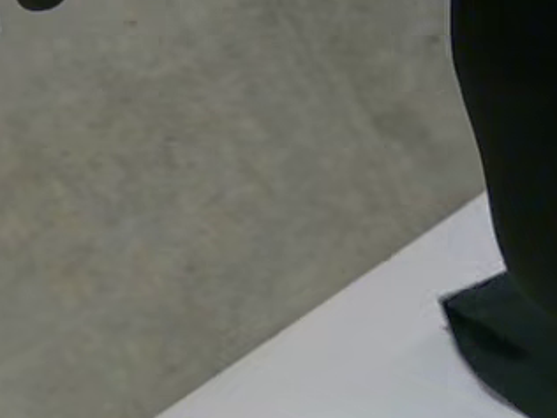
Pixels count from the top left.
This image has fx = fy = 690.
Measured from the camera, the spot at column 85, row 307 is 61.4 cm away.
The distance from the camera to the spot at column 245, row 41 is 63.3 cm.
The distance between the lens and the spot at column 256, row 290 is 65.7 cm.
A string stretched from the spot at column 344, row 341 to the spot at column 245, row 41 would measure 27.9 cm.
